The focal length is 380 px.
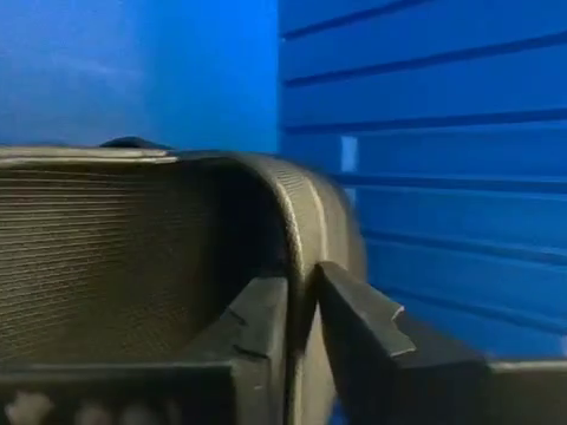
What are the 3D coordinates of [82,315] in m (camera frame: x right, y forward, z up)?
(-0.069, 0.129, -0.035)

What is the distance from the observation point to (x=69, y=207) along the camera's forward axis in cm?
12.0

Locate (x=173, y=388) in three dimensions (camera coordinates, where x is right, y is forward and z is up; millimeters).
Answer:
(-10, 35, -16)

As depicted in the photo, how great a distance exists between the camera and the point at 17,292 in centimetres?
11.8

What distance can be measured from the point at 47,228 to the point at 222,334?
3.32 inches

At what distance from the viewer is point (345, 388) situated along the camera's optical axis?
8.4cm

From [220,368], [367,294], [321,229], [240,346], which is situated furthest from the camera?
[321,229]

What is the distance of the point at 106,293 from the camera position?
0.433 feet

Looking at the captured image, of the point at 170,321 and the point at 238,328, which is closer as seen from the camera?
the point at 238,328

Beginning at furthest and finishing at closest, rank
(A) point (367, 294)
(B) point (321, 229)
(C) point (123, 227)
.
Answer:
(C) point (123, 227) → (B) point (321, 229) → (A) point (367, 294)

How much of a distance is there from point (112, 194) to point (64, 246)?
0.022 m

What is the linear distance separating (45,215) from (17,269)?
0.062 feet

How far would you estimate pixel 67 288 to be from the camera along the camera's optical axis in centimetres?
12.5

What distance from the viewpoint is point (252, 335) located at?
2.53 inches

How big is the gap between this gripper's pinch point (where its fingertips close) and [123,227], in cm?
6.7

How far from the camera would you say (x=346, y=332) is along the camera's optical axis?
8.2cm

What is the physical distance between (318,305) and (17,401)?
78mm

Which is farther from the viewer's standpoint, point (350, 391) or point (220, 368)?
point (350, 391)

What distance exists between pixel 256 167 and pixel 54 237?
2.84 inches

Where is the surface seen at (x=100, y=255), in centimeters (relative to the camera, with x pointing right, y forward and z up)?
(-6.2, 12.8, -1.5)

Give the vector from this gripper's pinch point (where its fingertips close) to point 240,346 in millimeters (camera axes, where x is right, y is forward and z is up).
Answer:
(-15, -49, -3)

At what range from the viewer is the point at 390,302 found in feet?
0.262

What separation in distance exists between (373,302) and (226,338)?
0.032 meters

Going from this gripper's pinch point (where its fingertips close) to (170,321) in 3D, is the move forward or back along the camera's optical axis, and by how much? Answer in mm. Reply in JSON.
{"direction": "forward", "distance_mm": 41}

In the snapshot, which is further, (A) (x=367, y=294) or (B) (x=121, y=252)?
(B) (x=121, y=252)

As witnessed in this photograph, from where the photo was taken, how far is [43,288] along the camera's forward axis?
122 millimetres
